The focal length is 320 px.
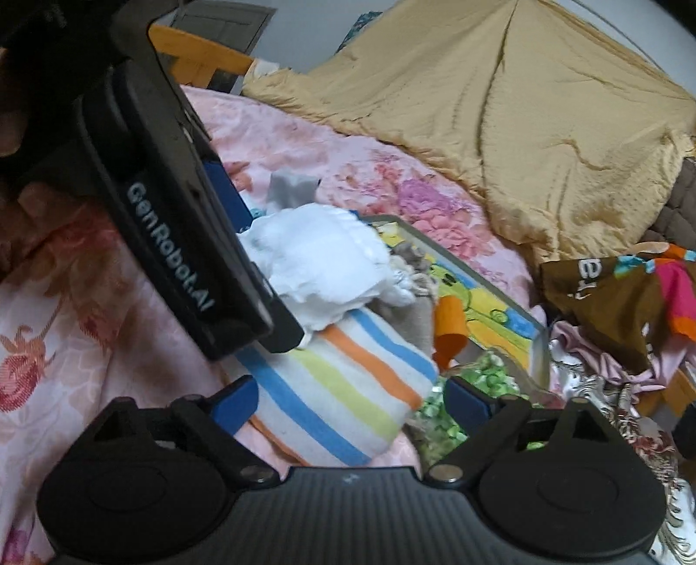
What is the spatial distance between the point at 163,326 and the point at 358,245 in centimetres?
14.7

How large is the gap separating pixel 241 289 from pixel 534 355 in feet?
1.66

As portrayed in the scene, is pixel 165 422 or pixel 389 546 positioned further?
pixel 165 422

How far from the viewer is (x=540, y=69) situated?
753mm

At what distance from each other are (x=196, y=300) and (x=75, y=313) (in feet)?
0.47

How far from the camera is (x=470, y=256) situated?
0.64m

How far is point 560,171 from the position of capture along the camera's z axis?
781 mm

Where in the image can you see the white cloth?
[322,257]

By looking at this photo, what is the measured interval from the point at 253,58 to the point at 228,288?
855mm

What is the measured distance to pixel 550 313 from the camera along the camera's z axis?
598 millimetres

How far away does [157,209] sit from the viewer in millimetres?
79

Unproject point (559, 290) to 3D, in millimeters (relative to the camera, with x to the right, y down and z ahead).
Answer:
(441, -25, 585)

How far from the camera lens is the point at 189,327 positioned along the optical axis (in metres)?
0.10

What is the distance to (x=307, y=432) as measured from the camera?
0.16m

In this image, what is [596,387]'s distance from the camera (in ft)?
1.29

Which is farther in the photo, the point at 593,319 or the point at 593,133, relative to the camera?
the point at 593,133

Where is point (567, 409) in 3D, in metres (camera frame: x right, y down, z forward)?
(0.063, 0.031, 0.075)

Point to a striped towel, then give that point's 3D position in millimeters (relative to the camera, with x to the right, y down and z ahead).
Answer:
[344,387], at (-4, 44, 165)

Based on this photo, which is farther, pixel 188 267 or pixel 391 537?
pixel 188 267
